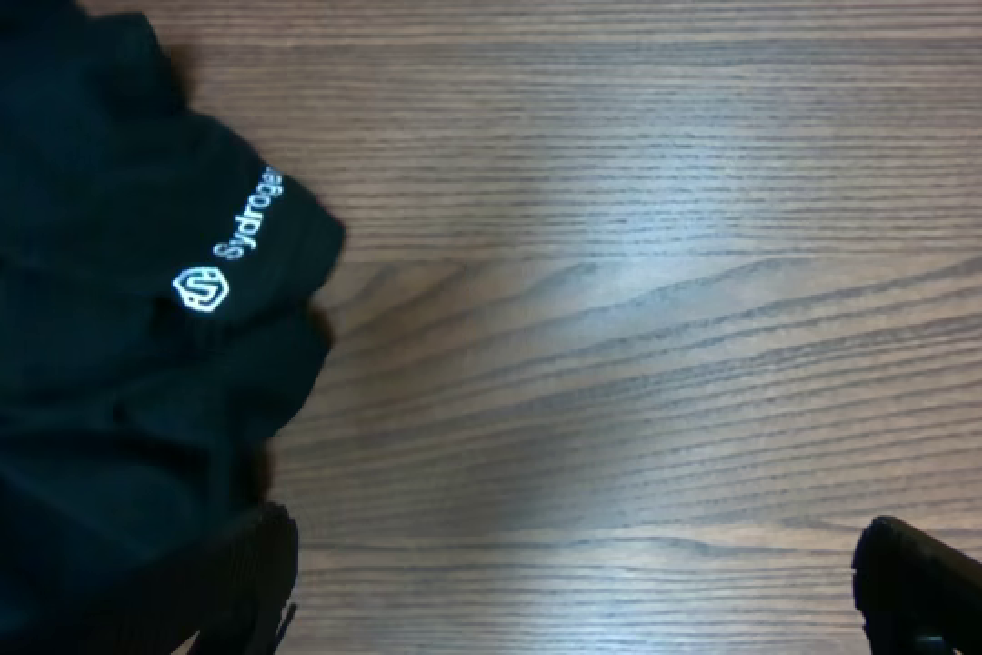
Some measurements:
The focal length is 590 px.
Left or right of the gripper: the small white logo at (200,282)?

left

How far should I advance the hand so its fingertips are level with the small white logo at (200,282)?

12.1 cm

